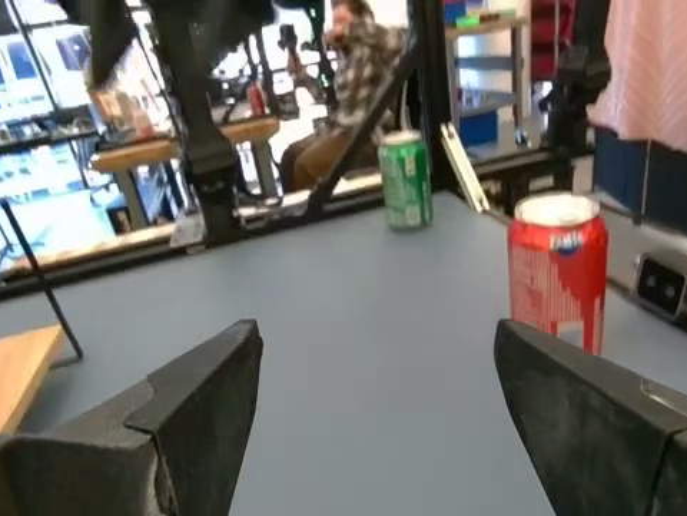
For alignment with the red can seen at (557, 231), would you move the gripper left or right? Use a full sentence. The lateral correction needed for the red can seen at (557, 231) is to the right.
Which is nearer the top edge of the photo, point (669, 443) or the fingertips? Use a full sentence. The fingertips are nearer the top of the photo than point (669, 443).
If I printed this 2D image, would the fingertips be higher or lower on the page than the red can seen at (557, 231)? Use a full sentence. In the 2D image, the fingertips appear lower than the red can seen at (557, 231).
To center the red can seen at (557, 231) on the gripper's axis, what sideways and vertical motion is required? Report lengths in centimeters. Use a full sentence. The sideways and vertical offset from the gripper's axis to the red can seen at (557, 231) is 13.8cm right and 3.0cm down.
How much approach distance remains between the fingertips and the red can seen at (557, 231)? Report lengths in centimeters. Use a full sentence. In the pointing direction, the distance still to close between the jaws and the red can seen at (557, 231) is 20.1cm.
